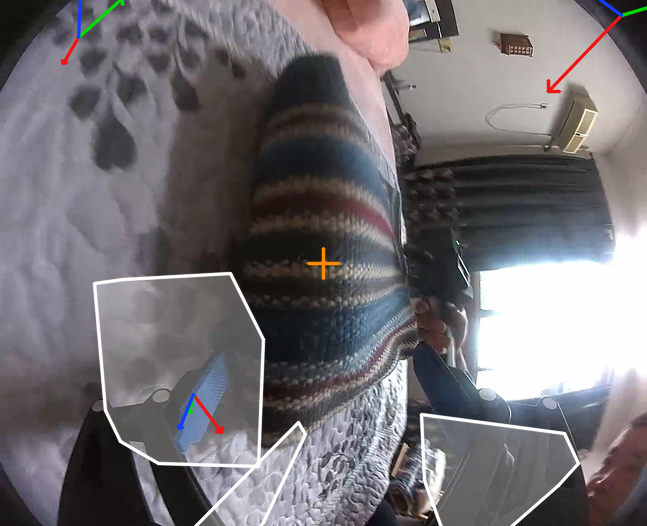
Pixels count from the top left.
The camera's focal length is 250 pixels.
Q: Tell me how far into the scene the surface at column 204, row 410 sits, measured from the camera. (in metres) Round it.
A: 0.08m
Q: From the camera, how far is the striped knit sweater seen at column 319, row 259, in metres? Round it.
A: 0.10m
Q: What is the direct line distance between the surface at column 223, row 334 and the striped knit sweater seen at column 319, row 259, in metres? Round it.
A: 0.06m
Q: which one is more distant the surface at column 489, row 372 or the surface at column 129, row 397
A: The surface at column 489, row 372
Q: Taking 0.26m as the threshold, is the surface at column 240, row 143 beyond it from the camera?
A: No
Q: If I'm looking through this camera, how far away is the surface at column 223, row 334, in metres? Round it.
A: 0.11m
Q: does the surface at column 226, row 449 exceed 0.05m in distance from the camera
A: Yes
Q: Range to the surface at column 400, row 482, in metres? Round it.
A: 0.85m
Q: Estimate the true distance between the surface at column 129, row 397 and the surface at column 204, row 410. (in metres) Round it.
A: 0.03m
